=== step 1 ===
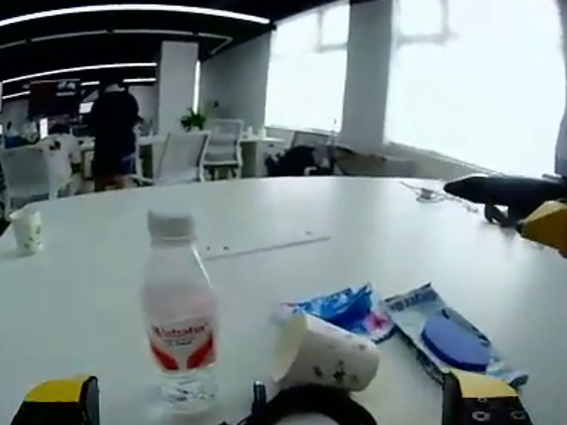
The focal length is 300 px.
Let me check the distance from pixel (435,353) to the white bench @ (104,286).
~1.5 ft
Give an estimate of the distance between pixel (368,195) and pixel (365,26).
~9.0 ft
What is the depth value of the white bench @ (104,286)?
~1.3 ft
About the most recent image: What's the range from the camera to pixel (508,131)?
~6.1 ft
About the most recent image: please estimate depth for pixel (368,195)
~3.6 ft
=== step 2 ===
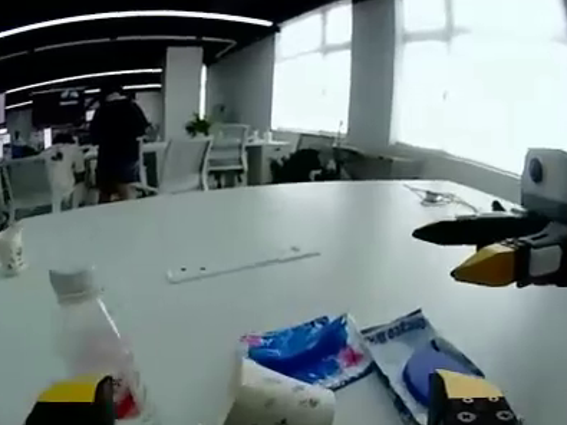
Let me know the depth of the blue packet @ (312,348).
~1.0 ft
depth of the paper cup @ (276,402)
~0.6 ft
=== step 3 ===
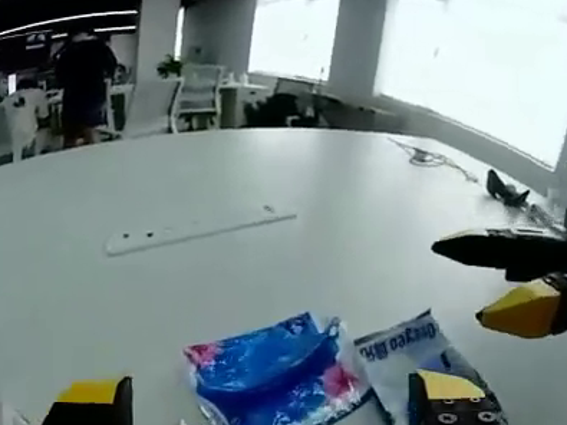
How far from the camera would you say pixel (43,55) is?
~6.3 ft
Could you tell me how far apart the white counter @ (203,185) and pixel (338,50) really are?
~9.7 ft
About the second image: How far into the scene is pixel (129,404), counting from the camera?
~0.5 ft
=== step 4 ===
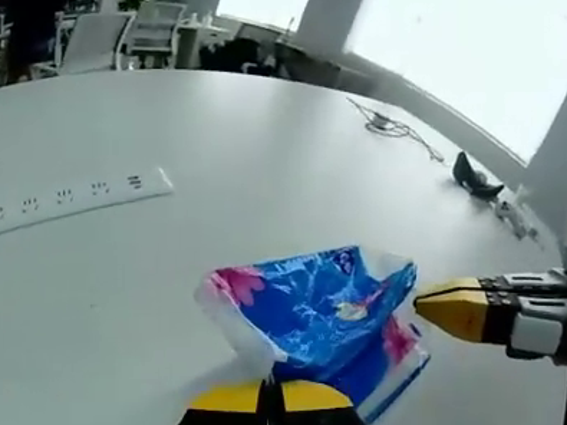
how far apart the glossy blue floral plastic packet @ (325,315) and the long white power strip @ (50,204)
~1.0 ft
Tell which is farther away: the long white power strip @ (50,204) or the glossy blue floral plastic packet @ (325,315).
the long white power strip
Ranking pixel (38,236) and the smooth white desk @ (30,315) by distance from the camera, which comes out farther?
pixel (38,236)
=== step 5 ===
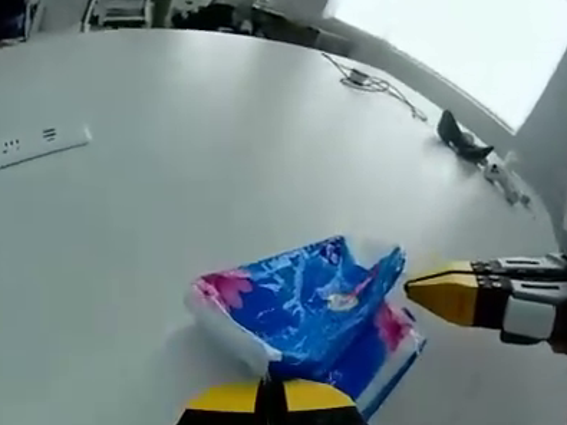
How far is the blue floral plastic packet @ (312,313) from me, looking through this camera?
~0.5 ft
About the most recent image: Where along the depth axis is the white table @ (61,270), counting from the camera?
~0.5 ft
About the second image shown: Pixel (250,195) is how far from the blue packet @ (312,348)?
~2.5 ft
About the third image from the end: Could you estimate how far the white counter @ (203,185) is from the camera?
~1.8 ft
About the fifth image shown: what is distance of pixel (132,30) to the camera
~2.1 ft
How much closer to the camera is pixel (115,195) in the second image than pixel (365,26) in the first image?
1.5 ft
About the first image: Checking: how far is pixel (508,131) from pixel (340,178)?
~5.5 ft
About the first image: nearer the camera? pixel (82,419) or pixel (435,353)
pixel (82,419)
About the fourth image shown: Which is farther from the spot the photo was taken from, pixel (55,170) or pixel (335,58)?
pixel (335,58)
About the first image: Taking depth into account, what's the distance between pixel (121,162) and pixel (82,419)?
~8.9 ft
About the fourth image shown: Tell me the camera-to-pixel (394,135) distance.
~3.0 ft
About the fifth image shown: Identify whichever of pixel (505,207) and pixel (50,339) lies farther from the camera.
pixel (505,207)
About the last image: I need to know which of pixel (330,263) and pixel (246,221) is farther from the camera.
pixel (246,221)
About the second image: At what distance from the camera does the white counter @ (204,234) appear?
~2.2 ft
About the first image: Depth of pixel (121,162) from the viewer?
~7.7 ft
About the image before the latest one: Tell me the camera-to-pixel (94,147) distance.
~1.2 ft
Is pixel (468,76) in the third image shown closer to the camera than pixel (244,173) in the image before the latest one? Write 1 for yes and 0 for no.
0
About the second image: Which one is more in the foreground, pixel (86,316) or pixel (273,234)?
pixel (86,316)
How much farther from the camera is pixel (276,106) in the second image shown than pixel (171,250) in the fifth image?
14.3 ft
